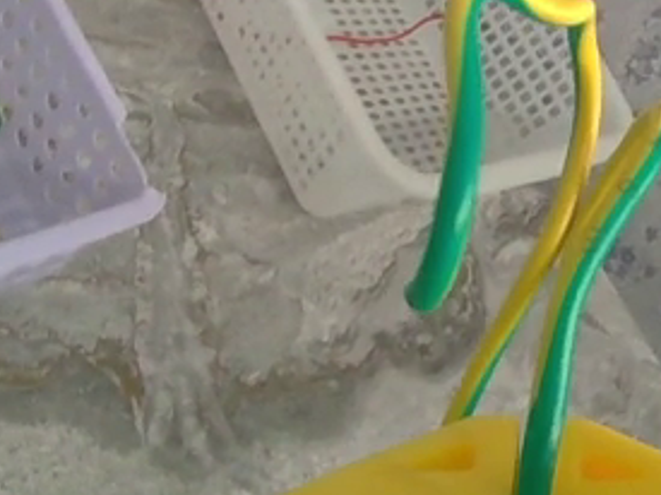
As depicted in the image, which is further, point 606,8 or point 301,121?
point 606,8

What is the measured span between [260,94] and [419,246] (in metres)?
0.140

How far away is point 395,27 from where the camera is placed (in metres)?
0.689

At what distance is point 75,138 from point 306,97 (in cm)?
12.7

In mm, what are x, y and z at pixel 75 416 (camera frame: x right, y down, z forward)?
(-104, 69, 437)

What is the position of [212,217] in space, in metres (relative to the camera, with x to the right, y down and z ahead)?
(-0.060, -0.017, 0.525)

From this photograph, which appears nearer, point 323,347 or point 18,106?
point 18,106

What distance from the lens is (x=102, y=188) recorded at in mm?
422

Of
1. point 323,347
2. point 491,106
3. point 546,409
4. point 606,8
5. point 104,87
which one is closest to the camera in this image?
point 546,409

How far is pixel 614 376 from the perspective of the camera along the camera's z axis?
65.6cm

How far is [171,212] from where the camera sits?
0.512m

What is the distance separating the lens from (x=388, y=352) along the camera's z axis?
551 millimetres

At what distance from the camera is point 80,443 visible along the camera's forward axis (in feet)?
1.419

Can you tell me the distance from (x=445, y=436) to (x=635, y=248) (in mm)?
720

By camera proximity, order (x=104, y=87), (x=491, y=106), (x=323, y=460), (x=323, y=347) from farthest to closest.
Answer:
(x=491, y=106) > (x=323, y=347) > (x=323, y=460) > (x=104, y=87)

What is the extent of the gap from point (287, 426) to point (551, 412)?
1.385 ft

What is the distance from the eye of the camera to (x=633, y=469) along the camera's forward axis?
7.9 cm

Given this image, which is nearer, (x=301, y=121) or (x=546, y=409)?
(x=546, y=409)

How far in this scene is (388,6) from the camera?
698 mm

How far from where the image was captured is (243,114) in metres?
0.572

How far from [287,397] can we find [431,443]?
0.419 metres

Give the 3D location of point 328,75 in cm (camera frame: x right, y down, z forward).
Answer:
(-0.1, -8.4, 46.6)

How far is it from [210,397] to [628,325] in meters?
0.353
